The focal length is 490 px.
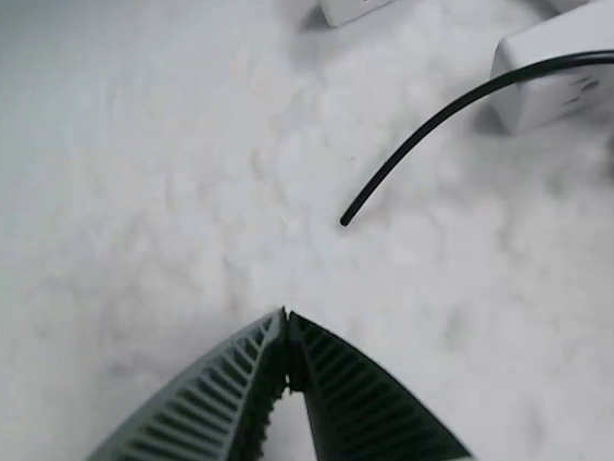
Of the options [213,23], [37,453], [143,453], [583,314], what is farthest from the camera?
[213,23]

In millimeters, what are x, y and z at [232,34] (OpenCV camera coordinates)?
(-28, -73, 185)

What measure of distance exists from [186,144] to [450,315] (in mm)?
107

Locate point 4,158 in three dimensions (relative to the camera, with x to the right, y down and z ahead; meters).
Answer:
(-0.120, -0.029, 0.197)

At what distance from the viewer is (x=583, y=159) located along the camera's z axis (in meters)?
0.143

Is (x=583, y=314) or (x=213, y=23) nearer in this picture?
(x=583, y=314)

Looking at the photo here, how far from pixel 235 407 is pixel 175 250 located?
0.084 metres

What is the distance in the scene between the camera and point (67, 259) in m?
0.176

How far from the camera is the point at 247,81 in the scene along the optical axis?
0.583 ft

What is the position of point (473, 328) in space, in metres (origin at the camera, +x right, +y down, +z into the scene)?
(0.046, 0.027, 0.138)

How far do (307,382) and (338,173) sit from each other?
0.074m

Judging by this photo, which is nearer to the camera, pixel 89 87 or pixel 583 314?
pixel 583 314

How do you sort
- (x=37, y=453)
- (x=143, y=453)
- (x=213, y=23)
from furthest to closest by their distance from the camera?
(x=213, y=23) → (x=37, y=453) → (x=143, y=453)

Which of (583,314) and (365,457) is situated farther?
(583,314)

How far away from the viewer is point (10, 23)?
0.217 meters

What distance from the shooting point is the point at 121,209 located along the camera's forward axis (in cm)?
17.6

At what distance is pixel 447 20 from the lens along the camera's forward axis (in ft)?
0.538

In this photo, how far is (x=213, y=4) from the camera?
19.1 cm

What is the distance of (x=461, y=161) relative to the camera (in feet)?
0.495

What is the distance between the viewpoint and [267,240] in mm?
159

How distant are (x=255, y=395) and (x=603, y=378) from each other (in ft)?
0.300

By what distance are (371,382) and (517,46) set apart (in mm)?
99

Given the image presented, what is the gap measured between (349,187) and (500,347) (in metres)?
0.064
